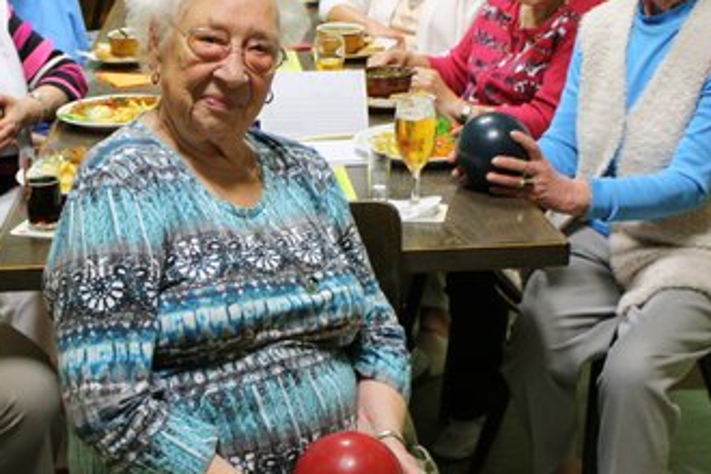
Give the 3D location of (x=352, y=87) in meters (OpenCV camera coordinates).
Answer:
(-0.01, -0.32, 2.59)

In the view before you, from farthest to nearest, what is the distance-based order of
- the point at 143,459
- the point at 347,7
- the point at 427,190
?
the point at 347,7 → the point at 427,190 → the point at 143,459

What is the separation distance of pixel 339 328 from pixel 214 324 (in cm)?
22

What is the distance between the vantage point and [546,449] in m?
2.53

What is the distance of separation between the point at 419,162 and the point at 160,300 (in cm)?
70

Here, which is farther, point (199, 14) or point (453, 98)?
point (453, 98)

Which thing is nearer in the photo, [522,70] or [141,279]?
[141,279]

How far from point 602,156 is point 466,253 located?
2.07 ft

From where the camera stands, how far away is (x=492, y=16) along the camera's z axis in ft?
9.93

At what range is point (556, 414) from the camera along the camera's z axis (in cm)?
249

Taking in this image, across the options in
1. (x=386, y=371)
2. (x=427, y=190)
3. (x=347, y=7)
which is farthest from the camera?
(x=347, y=7)

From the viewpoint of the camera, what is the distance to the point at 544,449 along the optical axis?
253 cm

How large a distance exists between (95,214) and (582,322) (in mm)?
1193

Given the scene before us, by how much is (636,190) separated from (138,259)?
1.11 metres

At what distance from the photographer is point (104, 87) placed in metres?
3.03

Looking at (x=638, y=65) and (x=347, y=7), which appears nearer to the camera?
(x=638, y=65)

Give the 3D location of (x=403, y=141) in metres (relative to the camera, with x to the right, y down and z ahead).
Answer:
(0.08, -0.17, 2.14)

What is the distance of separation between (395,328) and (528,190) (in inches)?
19.2

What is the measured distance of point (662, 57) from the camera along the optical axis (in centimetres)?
244

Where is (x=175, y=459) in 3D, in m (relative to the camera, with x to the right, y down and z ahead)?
(-0.23, 0.29, 1.57)

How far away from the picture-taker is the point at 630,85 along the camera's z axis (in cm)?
248

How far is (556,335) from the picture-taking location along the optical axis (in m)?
2.44

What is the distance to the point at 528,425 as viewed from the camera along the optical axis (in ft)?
8.32
